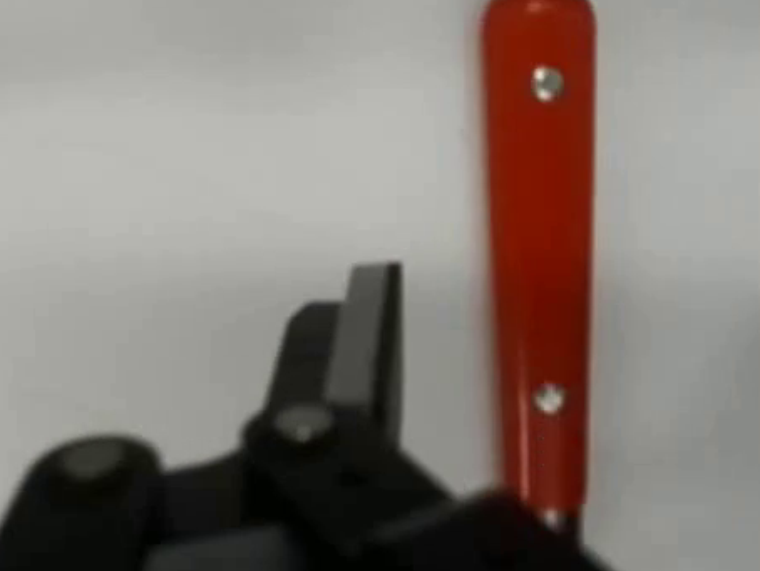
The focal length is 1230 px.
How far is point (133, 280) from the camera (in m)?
0.19
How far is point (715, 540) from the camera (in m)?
0.21
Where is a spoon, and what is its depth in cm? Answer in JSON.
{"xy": [543, 231], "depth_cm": 19.0}
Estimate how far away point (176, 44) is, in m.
0.18
